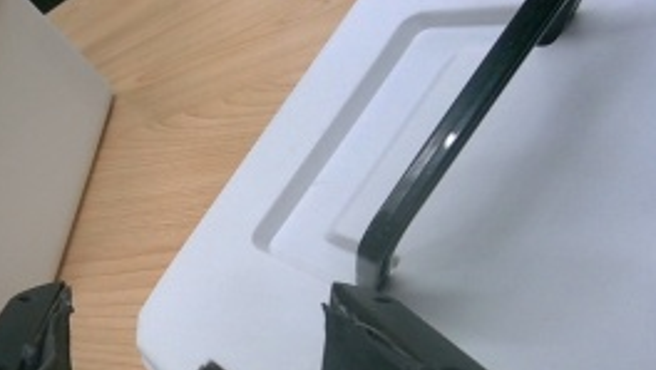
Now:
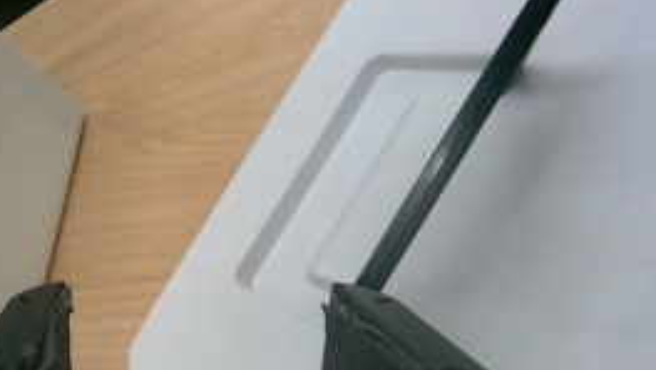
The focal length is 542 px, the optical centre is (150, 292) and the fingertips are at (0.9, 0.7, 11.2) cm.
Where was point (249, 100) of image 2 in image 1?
[279, 72]
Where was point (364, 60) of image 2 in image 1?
[400, 19]
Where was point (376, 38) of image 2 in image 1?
out of view
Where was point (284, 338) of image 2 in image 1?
[298, 299]
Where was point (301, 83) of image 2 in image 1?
[328, 52]
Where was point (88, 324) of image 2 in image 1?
[103, 294]
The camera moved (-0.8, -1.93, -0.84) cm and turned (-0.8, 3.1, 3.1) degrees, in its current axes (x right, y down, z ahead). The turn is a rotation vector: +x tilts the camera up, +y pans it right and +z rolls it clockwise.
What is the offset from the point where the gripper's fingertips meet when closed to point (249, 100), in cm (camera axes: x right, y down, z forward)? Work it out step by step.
Same point in image 1: (279, 72)
Lens distortion: small
With the camera's turn undone = (279, 72) rotated by (0.8, -3.1, -3.1) degrees = (237, 60)
Shift in y = 60 − 100 = -40 px
Pixels from centre = 60 − 292 = -232 px
Depth = (focal length × move down − pixels from centre × move ahead) ÷ shift = (542 × (-1.93) − (-232) × (-0.84)) ÷ (-40) = (-1046.06 − 194.88) ÷ (-40) = -1240.94 ÷ (-40) = 31.0 cm
Right of the camera = (x − centre x) × depth ÷ focal length = (249 − 150) × 31.0 ÷ 542 = 5.7 cm
Down from the camera = (y − centre y) × depth ÷ focal length = (100 − 292) × 31.0 ÷ 542 = -11.0 cm
From the fingertips = (right, down, depth) − fingertips = (5.7, -11.0, 31.0) − (0.9, 0.7, 11.2) = (4.8, -11.7, 19.8) cm
If I closed now, would that point be between the fingertips? no
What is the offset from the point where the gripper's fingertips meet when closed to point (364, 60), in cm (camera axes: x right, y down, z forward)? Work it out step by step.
Same point in image 1: (400, 19)
Lens distortion: small
With the camera's turn undone = (400, 19) rotated by (0.8, -3.1, -3.1) degrees = (352, 4)
Shift in y = 4 − 60 = -56 px
Pixels from centre = 4 − 292 = -288 px
Depth = (focal length × move down − pixels from centre × move ahead) ÷ shift = (542 × (-1.93) − (-288) × (-0.84)) ÷ (-56) = (-1046.06 − 241.92) ÷ (-56) = -1287.98 ÷ (-56) = 23.0 cm
Right of the camera = (x − centre x) × depth ÷ focal length = (364 − 150) × 23.0 ÷ 542 = 9.1 cm
Down from the camera = (y − centre y) × depth ÷ focal length = (60 − 292) × 23.0 ÷ 542 = -9.8 cm
From the fingertips = (right, down, depth) − fingertips = (9.1, -9.8, 23.0) − (0.9, 0.7, 11.2) = (8.2, -10.5, 11.8) cm
If I closed now, would that point be between the fingertips? no
